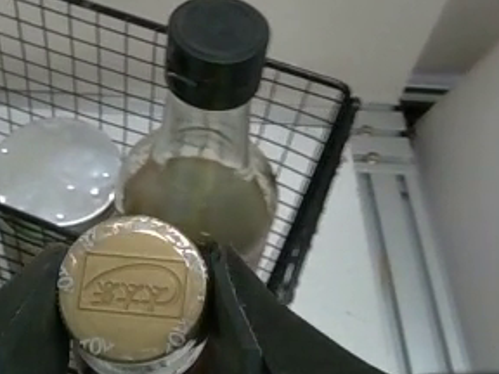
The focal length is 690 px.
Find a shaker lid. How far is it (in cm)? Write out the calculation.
Position in the image: (134, 277)
Endpoints: (59, 289), (207, 289)
Size in pixels = 207 − 59 = 148 px
Physical size ≈ 2.7 cm
Depth = focal length × physical size / size in pixels = 690 × 2.7 / 148 = 12.6 cm
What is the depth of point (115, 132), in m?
0.549
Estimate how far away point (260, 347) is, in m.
0.088
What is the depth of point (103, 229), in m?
0.130
